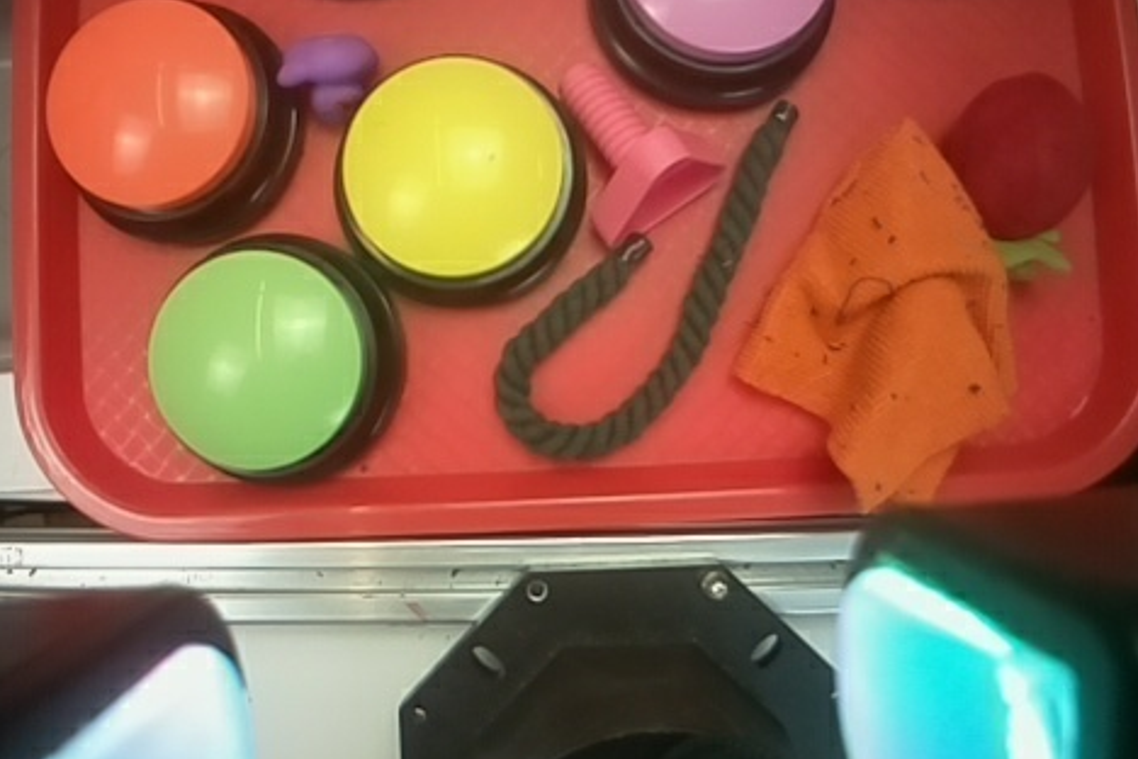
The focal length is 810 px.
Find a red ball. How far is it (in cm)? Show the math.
Position in the image: (1022, 152)
Opposite edges: (987, 86), (1063, 216)
Size in pixels = √((1063 - 987)² + (216 - 86)²) = 151 px
Actual size ≈ 5.0 cm
Distance from the camera = focal length · actual size / size in pixels = 810 · 5.0 / 151 = 26.8 cm
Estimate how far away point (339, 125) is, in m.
0.287
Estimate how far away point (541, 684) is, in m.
0.255
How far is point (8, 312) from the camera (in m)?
0.288
